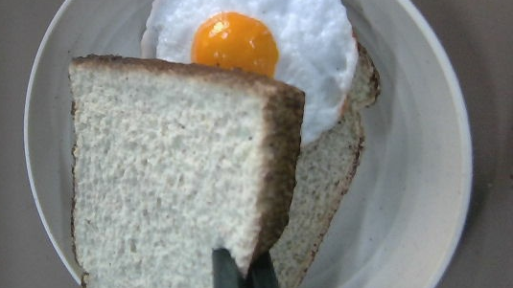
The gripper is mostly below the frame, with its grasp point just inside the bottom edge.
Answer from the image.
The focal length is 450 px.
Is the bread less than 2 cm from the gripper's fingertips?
No.
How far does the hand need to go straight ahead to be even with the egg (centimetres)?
2.2 cm.
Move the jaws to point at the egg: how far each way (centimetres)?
Left: 0.1 cm; up: 8.5 cm.
